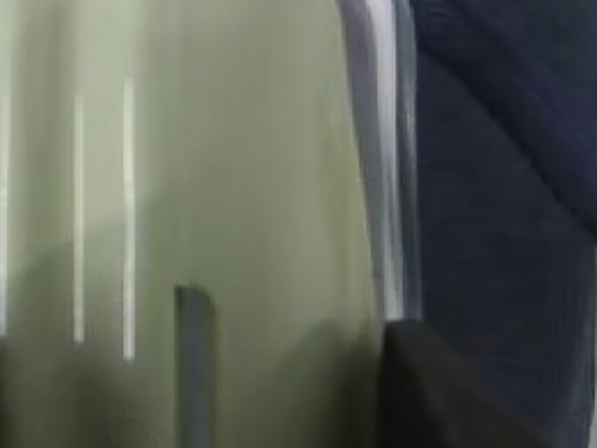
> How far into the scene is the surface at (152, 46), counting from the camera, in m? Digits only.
0.102
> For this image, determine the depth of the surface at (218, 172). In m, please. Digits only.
0.104
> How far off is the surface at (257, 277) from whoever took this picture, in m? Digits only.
0.105
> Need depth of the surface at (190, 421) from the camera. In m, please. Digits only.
0.103
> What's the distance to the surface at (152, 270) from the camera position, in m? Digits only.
0.103
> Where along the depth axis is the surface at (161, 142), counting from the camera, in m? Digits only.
0.103
